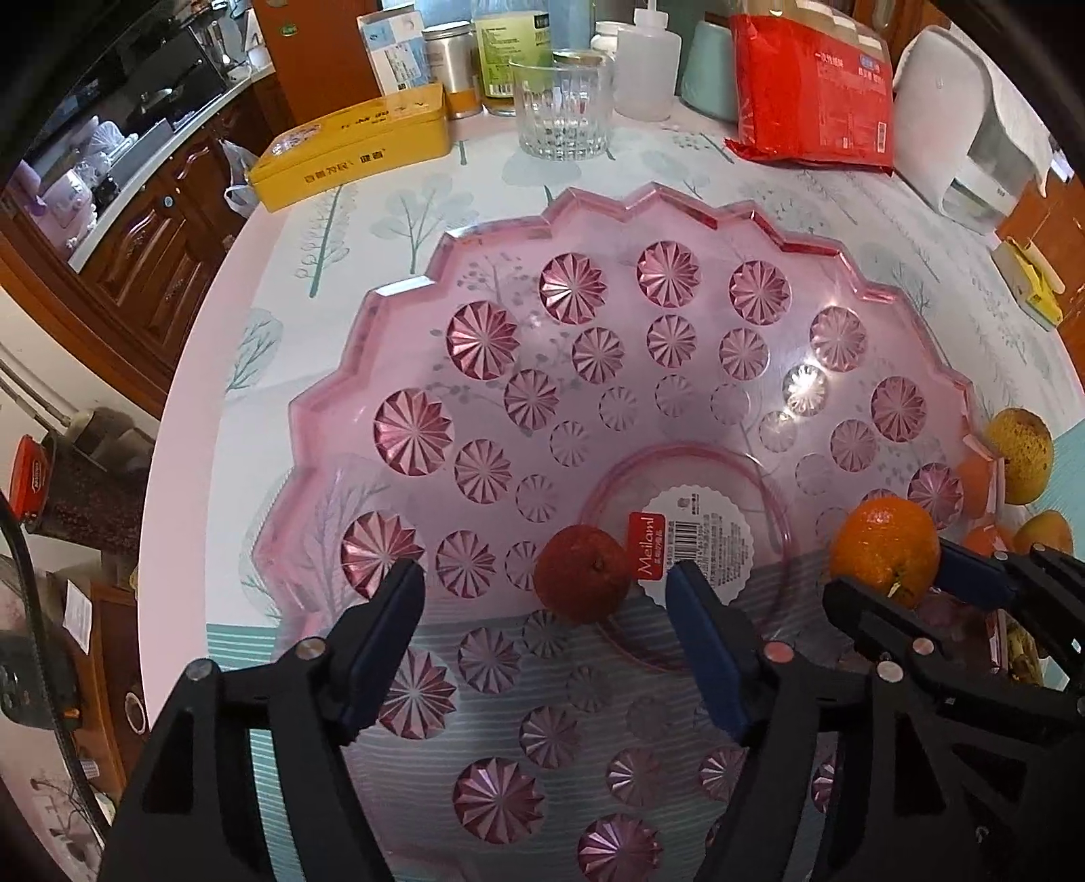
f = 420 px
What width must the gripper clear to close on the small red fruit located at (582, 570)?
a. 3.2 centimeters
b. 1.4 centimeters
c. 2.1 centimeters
a.

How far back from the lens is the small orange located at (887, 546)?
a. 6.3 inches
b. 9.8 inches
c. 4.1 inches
c.

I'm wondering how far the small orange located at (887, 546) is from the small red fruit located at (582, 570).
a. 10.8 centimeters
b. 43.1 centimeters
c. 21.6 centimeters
a.

